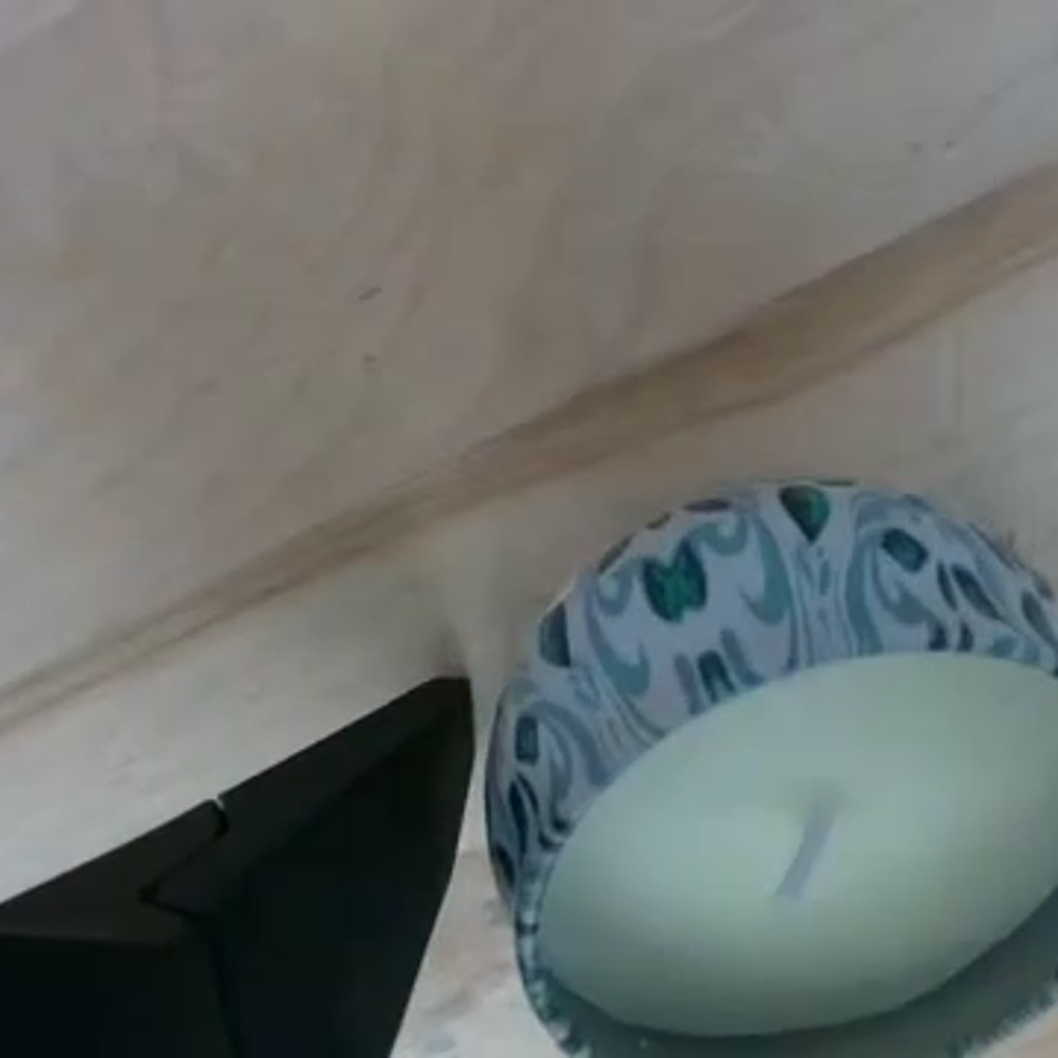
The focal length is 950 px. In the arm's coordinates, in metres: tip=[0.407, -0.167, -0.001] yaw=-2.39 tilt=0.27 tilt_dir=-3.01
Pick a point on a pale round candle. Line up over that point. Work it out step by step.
Pale round candle: pixel (850, 824)
Spot straight below the gripper: (760, 704)
Error right in the picture ≈ 0.004 m
Error up in the picture ≈ -0.003 m
Picture right, in the arm's axes = (cos(yaw), sin(yaw)) = (cos(-2.39), sin(-2.39)) = (-0.731, -0.683)
Picture up, in the arm's axes = (-sin(yaw), cos(yaw)) = (0.683, -0.731)
Move = error right × picture right + error up × picture up = 0.004 × (-0.731, -0.683) + (-0.003) × (0.683, -0.731) = (-0.005, -0.001) m
New position = tip + move = (0.407, -0.167) + (-0.005, -0.001) = (0.402, -0.168) m
Distance to move = √((-0.005)² + (-0.001)²) = 0.005 m
Lined up already (within 0.02 m)? 0.005 < 0.02, so yes
